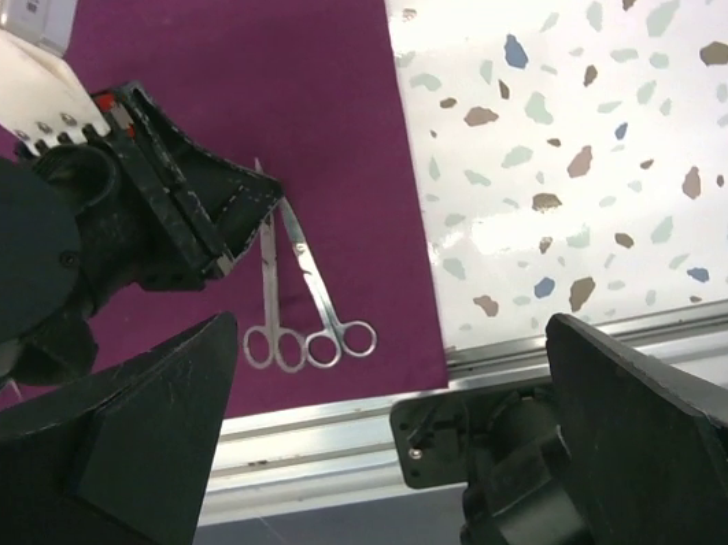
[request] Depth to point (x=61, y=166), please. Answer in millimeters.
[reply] 228 millimeters
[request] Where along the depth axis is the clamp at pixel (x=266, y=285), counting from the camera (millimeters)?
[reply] 383 millimeters
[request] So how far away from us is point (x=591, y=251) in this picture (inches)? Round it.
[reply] 14 inches
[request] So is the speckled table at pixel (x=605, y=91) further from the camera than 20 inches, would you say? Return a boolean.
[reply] false
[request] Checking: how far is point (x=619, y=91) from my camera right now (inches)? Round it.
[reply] 13 inches
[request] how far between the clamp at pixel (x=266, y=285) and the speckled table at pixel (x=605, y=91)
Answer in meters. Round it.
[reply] 0.26 meters
